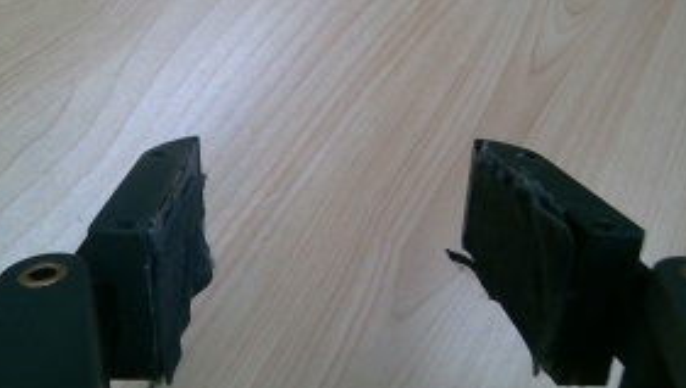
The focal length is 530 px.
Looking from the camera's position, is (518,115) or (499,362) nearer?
(499,362)

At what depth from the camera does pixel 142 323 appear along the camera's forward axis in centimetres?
7.3

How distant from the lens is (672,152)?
256 mm

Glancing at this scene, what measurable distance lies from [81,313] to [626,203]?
0.230 metres

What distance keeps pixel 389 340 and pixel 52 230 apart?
111 millimetres

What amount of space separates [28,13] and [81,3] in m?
0.018

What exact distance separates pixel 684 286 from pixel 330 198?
12.5 centimetres

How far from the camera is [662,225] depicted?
239mm

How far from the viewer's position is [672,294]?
6.8 cm

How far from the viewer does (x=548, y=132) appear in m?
0.232

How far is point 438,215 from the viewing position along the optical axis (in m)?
0.200

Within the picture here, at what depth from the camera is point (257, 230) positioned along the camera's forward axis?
173 millimetres

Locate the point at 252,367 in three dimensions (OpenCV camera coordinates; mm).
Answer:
(-28, 52, 160)

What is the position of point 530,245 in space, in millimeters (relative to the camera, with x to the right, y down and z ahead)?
(29, 8, 86)

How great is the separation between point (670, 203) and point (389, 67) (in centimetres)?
13.7

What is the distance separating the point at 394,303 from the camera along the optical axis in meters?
0.183

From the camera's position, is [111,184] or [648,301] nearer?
[648,301]

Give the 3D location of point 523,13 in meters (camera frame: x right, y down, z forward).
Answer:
(0.082, -0.083, 0.249)

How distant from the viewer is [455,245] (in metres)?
0.199

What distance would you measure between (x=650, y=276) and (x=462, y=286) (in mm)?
124

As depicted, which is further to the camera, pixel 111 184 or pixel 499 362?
pixel 499 362

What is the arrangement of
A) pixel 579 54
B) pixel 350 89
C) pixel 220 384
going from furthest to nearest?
pixel 579 54
pixel 350 89
pixel 220 384

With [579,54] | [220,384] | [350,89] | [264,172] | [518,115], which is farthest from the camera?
[579,54]
